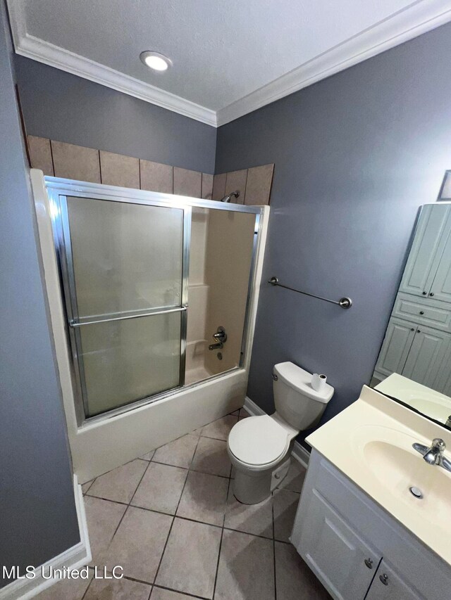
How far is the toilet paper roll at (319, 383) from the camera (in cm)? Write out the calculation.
Edge pixels: (318, 373), (318, 391)
Real size ≈ 10.2 cm
Apparent size = 391 − 373 = 18 px
Focal length ≈ 240 px
Distance from the camera = focal length × real size ÷ apparent size = 240 × 10.2 ÷ 18 = 136.0 cm
